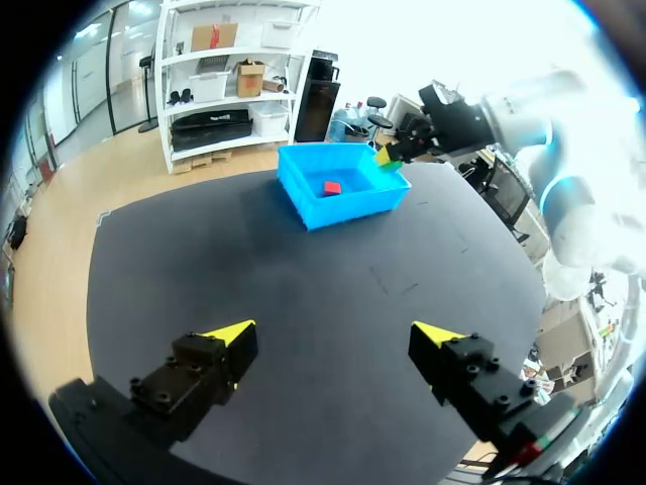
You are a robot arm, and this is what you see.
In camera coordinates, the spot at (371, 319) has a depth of 11.2 inches.
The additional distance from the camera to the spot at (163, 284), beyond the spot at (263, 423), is 2.3 inches.
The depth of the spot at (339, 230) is 14.6 inches.
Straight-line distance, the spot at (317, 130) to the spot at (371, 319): 82.6 inches.
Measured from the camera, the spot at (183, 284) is 9.5 inches away.
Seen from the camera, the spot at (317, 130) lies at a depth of 76.0 inches.
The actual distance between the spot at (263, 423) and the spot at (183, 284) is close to 8.3 inches.
